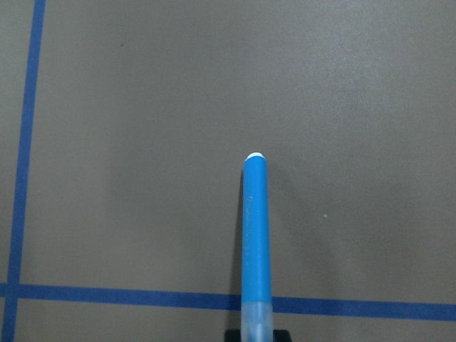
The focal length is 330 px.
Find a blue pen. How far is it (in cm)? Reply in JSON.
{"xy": [257, 301], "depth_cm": 15.1}
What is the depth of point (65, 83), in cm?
25.6
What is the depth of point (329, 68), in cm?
23.1
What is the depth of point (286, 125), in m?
0.229
